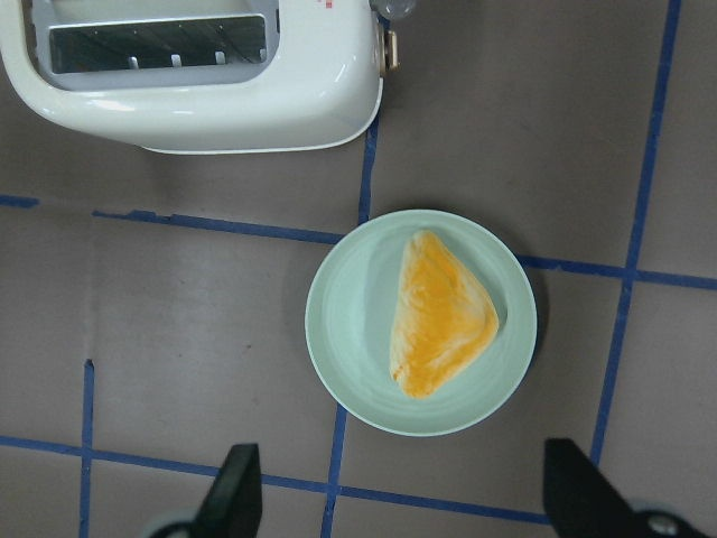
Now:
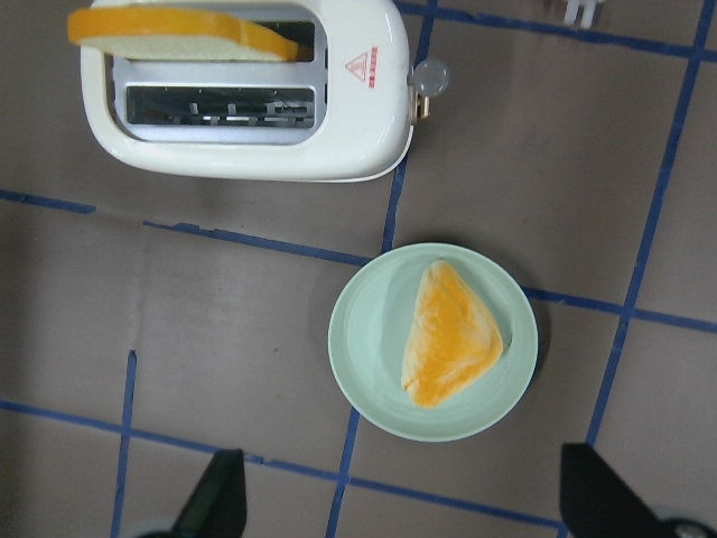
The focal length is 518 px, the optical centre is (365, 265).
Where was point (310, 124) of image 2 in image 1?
[262, 59]
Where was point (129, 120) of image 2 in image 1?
[55, 70]
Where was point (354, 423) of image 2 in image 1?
[341, 422]
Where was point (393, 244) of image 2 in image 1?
[370, 216]
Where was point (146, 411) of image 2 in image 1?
[108, 429]
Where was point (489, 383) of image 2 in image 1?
[486, 365]
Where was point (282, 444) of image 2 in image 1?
[262, 453]
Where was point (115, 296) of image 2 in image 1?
[66, 299]
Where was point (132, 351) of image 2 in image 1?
[89, 361]
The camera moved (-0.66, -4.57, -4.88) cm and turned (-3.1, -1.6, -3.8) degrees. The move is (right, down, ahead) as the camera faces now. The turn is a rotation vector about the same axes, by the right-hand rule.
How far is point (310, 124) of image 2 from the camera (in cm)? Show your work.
Match in image 1: (262, 59)
Lens distortion: small
With the camera's turn undone = (262, 59) rotated by (3.1, 1.6, 3.8) degrees = (290, 21)
Disparity in y = 21 - 124 = -103 px
Pixels from centre = 21 - 265 = -244 px
Depth = (focal length * move down - pixels from centre * move ahead) / disparity = (518 * (-4.57) - (-244) * (-4.88)) / (-103) = (-2367.26 - 1190.72) / (-103) = -3557.98 / (-103) = 34.5 cm
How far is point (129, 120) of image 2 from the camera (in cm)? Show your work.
Match in image 1: (55, 70)
Lens distortion: small
With the camera's turn undone = (55, 70) rotated by (3.1, 1.6, 3.8) degrees = (82, 21)
Disparity in y = 21 - 120 = -99 px
Pixels from centre = 21 - 265 = -244 px
Depth = (focal length * move down - pixels from centre * move ahead) / disparity = (518 * (-4.57) - (-244) * (-4.88)) / (-99) = (-2367.26 - 1190.72) / (-99) = -3557.98 / (-99) = 35.9 cm
